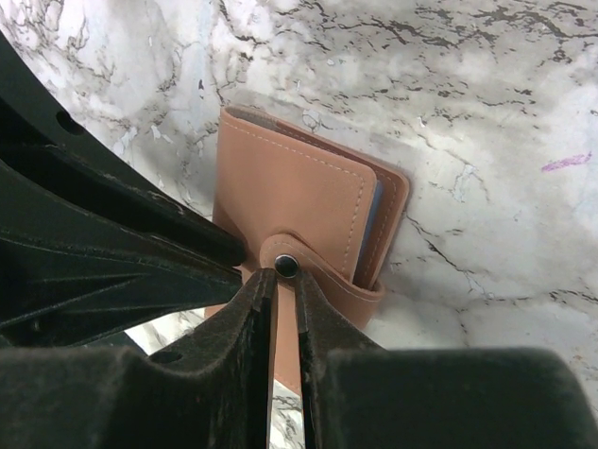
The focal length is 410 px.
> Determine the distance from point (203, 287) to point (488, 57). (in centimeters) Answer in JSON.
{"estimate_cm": 11.7}
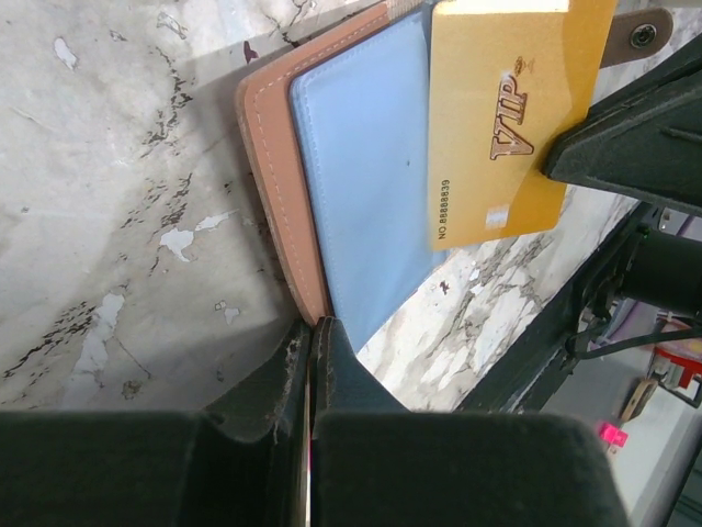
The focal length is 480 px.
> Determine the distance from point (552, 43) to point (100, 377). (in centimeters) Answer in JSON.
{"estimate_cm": 15.1}
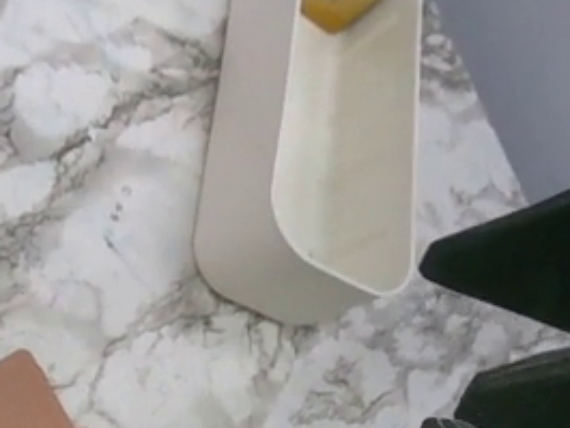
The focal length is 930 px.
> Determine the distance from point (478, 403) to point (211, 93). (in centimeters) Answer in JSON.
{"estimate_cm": 38.6}
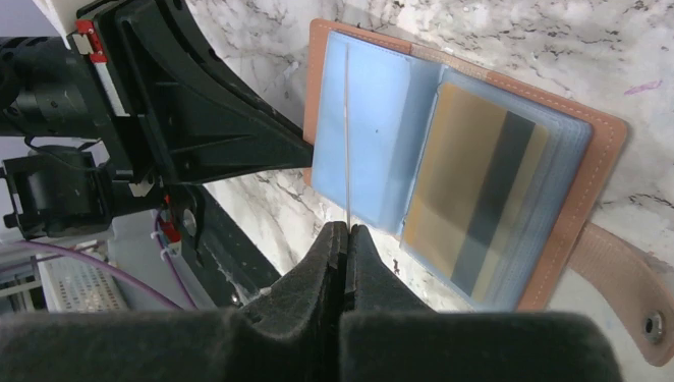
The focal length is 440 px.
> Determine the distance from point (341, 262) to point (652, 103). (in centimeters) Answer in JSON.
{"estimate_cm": 11.8}
